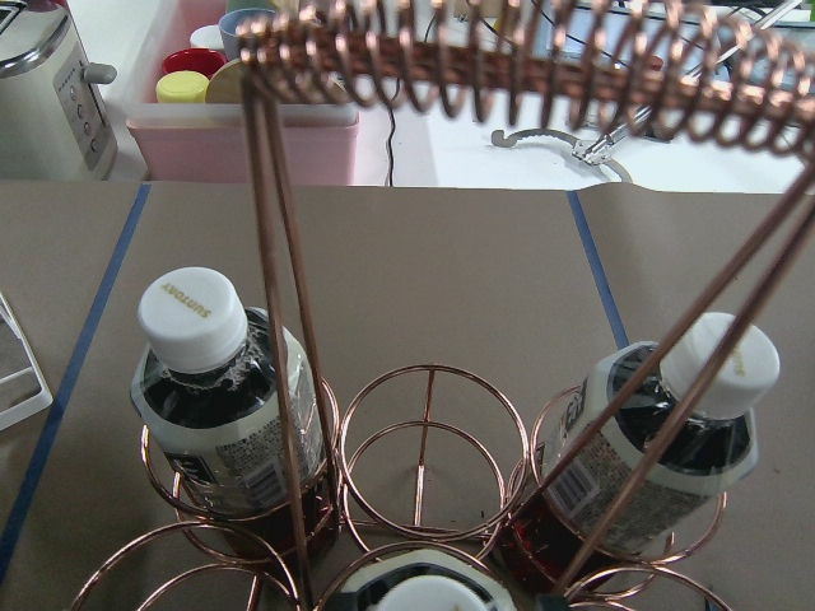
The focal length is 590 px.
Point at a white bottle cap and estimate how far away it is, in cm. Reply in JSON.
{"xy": [191, 311], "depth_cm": 18.1}
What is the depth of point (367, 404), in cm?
41.0
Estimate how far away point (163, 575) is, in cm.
33.1
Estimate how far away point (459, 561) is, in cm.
17.3
